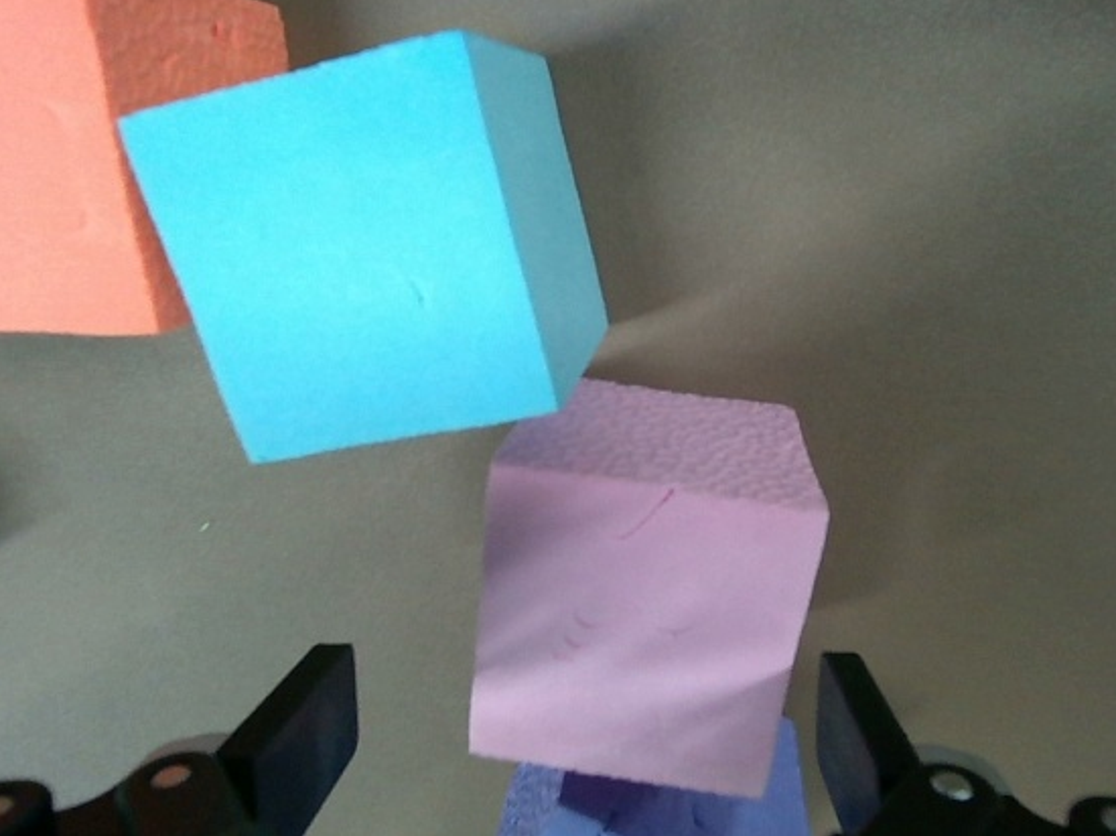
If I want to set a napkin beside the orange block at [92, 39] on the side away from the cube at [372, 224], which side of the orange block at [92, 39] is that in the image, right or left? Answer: left
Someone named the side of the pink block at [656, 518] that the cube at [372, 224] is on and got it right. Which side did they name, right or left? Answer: left
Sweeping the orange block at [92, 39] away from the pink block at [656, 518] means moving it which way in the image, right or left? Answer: left
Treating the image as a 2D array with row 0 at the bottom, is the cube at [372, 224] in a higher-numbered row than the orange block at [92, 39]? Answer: no
